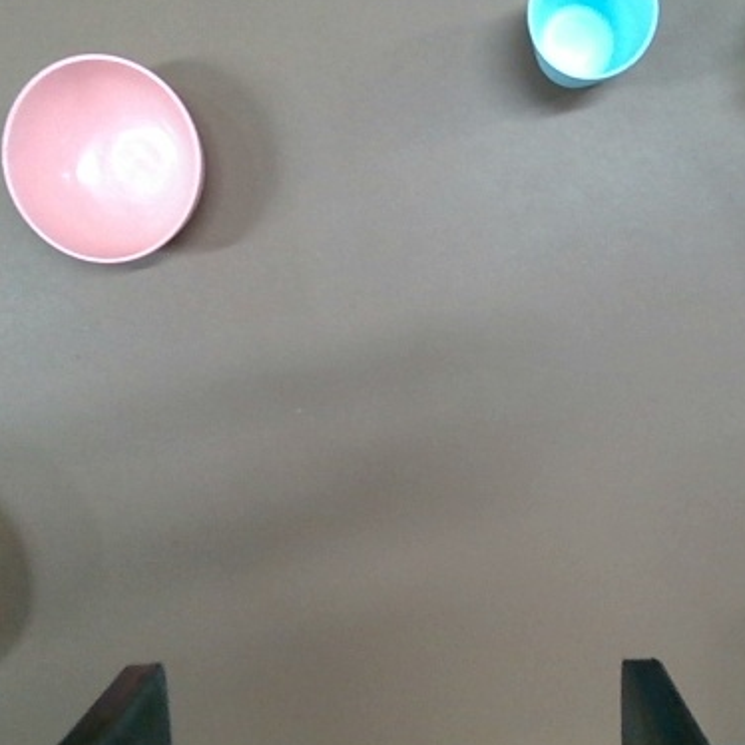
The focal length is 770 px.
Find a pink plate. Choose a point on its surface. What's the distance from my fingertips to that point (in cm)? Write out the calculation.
Where the fingertips would meet: at (398, 672), depth ≈ 16.4 cm
Pink plate: at (100, 148), depth ≈ 55.0 cm
Forward = object depth − fingertip depth = 55.0 − 16.4 = 38.6 cm
Right of the fingertips ≈ -23.9 cm
Down from the fingertips ≈ -23.4 cm
Distance = √(forward² + right² + down²) = √(38.6² + (-23.9)² + (-23.4)²) = 51.1 cm
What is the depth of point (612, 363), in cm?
57.5
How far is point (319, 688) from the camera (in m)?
0.633
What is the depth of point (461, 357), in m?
0.580
